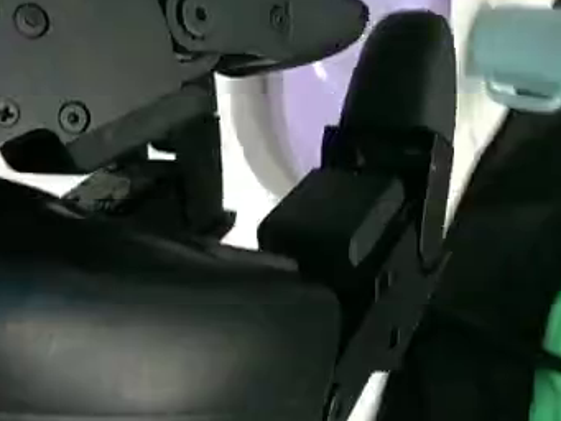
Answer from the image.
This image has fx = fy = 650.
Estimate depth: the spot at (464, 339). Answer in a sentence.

The depth is 0.855 m.

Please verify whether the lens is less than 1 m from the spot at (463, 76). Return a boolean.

true

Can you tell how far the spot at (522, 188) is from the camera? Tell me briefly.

About 0.964 m from the camera.

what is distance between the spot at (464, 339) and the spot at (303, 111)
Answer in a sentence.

My estimate is 0.614 m.

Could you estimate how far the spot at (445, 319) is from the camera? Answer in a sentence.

The camera is 0.877 m from the spot at (445, 319).

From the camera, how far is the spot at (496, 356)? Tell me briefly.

0.832 m, roughly.

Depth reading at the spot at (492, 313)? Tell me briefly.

About 0.862 m.

